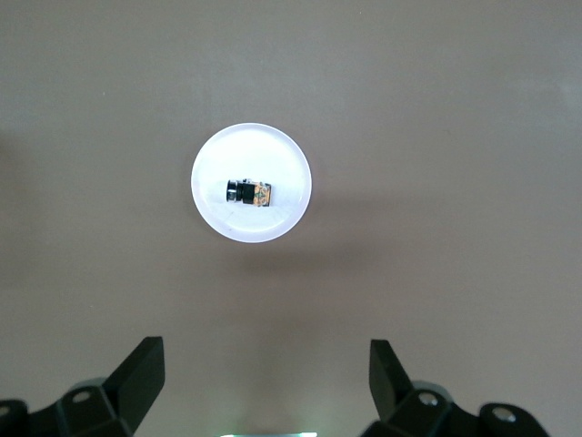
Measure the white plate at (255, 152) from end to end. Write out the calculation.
Real size ≈ 18.7 cm
Opposite edges: (191, 182), (311, 182)
Size in pixels = 311 − 191 = 120 px
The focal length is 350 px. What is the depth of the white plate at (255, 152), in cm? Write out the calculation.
Distance from the camera = focal length × real size ÷ size in pixels = 350 × 18.7 ÷ 120 = 54.5 cm
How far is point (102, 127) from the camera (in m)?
0.535
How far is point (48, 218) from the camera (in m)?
0.562
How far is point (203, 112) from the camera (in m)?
0.536
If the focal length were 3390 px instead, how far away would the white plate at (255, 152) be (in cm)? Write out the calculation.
Distance from the camera = focal length × real size ÷ size in pixels = 3390 × 18.7 ÷ 120 = 528.3 cm
